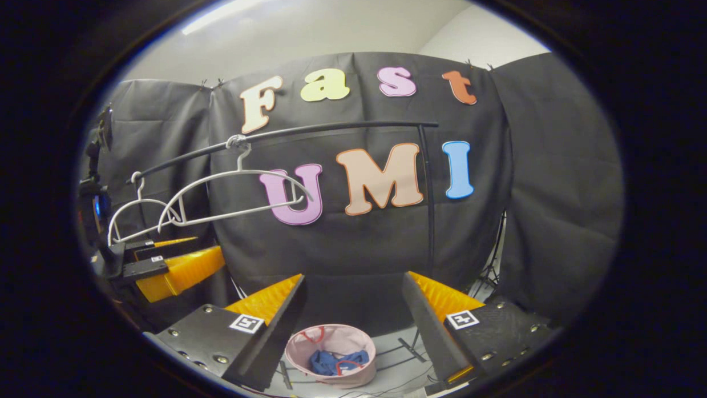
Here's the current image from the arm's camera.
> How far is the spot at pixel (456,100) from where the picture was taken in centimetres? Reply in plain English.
71 cm, roughly.
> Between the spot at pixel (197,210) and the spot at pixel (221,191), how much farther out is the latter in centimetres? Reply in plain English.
My estimate is 12 cm.
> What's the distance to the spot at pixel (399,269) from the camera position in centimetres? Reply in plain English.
Approximately 81 cm.
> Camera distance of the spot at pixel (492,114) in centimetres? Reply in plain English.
About 69 cm.
